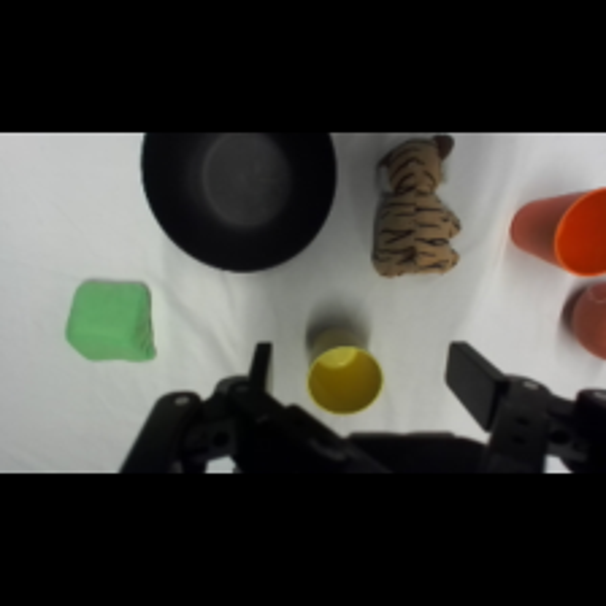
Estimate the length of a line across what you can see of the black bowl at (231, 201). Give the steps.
Real size ~ 16.5 cm
Opposite edges: (150, 202), (331, 202)
Size in pixels = 331 - 150 = 181 px
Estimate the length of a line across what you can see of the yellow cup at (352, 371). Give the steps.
Real size ~ 8.5 cm
Opposite edges: (309, 371), (380, 371)
Size in pixels = 380 - 309 = 71 px
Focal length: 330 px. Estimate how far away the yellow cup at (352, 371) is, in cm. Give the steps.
Distance from the camera = focal length * real size / size in pixels = 330 * 8.5 / 71 = 39.5 cm
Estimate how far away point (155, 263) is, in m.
0.38
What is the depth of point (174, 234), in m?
0.31
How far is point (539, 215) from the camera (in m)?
0.33
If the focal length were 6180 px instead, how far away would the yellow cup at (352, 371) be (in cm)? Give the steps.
Distance from the camera = focal length * real size / size in pixels = 6180 * 8.5 / 71 = 739.9 cm
